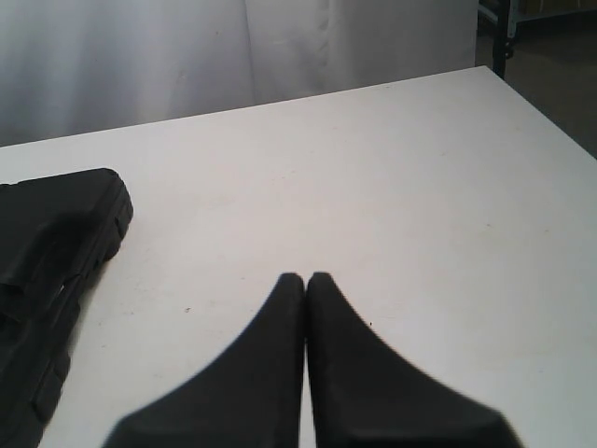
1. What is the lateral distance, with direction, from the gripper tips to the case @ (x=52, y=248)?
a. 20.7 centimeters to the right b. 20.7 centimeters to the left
b
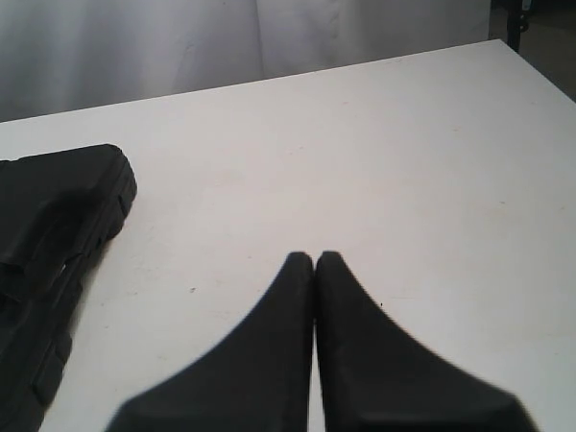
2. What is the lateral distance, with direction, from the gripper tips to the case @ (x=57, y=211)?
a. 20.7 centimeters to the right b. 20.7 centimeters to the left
b
